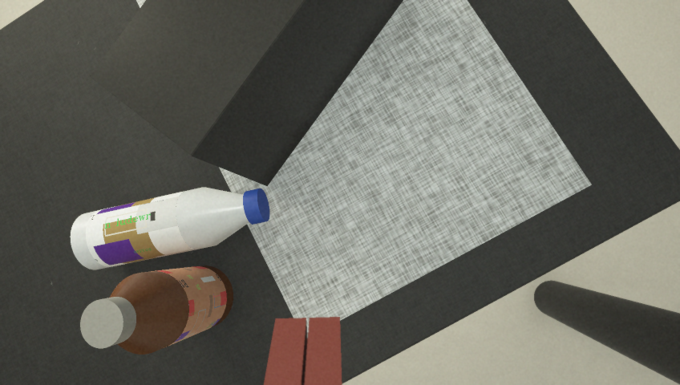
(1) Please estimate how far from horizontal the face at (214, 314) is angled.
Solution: about 90°
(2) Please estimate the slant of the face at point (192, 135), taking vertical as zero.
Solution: about 90°
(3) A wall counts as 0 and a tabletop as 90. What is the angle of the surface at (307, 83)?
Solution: about 0°
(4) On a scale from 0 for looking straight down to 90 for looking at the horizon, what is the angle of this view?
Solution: about 11°
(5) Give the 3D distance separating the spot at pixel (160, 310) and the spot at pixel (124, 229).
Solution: about 10.4 centimeters
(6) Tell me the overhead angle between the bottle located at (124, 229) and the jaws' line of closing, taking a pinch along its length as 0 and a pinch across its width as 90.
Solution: about 9°
